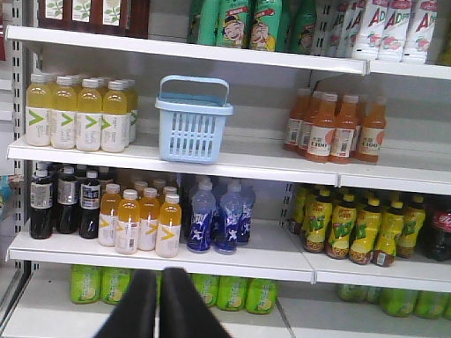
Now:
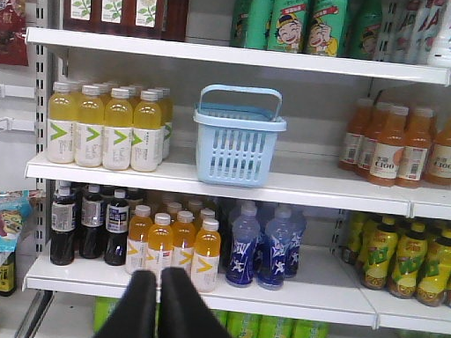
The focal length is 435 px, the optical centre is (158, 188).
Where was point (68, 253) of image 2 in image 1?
[46, 228]
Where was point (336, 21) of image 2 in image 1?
[272, 21]
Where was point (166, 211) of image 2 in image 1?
[133, 188]
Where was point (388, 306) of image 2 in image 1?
[325, 265]
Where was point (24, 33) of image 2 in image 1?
[1, 31]
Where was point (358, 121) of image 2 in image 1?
[299, 108]
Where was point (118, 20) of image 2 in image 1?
[87, 19]
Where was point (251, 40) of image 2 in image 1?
[203, 37]
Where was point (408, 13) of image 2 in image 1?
[338, 14]
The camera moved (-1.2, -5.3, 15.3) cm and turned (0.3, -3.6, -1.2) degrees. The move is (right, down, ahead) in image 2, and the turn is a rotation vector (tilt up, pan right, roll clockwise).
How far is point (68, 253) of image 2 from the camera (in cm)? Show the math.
Match in image 1: (46, 228)
Lens distortion: small
Without the rotation = (46, 228) rotated by (-0.3, 3.6, 1.2) degrees = (74, 228)
Parallax in y = 228 - 253 = -25 px
Pixels from centre = 228 - 188 = 40 px
Depth = (focal length * move down - pixels from centre * move ahead) / parallax = (435 * (-5.3) - 40 * 15.3) / (-25) = (-2305.5 - 612) / (-25) = -2917.5 / (-25) = 116.7 cm
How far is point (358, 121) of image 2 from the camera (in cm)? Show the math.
Match in image 1: (299, 108)
Lens distortion: small
Without the rotation = (299, 108) rotated by (-0.3, 3.6, 1.2) degrees = (331, 112)
Parallax in x = 331 - 358 = -27 px
Pixels from centre = 331 - 158 = 173 px
Depth = (focal length * move right - pixels from centre * move ahead) / parallax = (435 * (-1.2) - 173 * 15.3) / (-27) = (-522 - 2646.9) / (-27) = -3168.9 / (-27) = 117.4 cm
